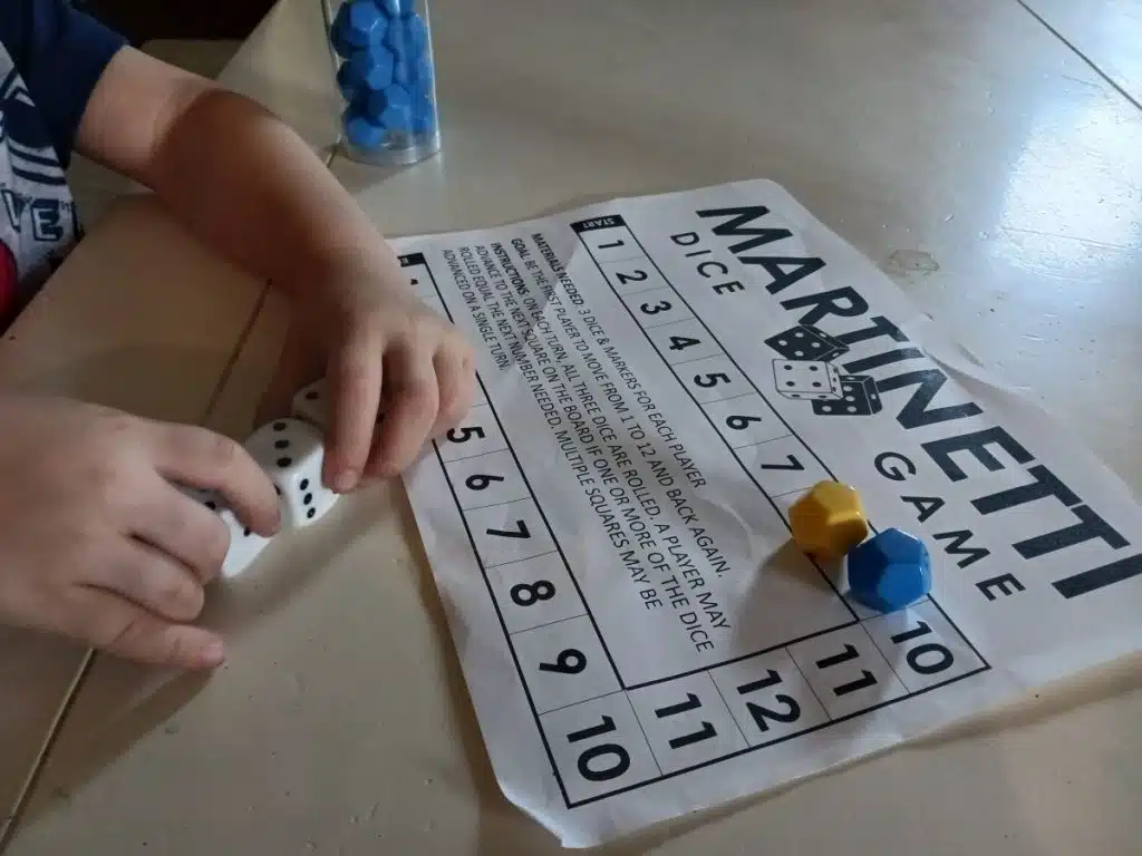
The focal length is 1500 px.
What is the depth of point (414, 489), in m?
0.35
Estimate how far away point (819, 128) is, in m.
0.49
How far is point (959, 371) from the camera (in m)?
0.38
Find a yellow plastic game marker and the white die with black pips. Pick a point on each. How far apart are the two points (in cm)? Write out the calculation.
Yellow plastic game marker: at (828, 521), depth: about 32.4 cm
White die with black pips: at (293, 468), depth: about 32.9 cm
Offset across the image: about 11.7 cm
Depth offset = 32.9 - 32.4 = 0.5 cm
Total distance = sqrt(offset across the image^2 + depth offset^2) = sqrt(11.7^2 + 0.5^2) = 11.7 cm
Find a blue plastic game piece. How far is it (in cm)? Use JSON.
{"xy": [890, 571], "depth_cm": 31.3}
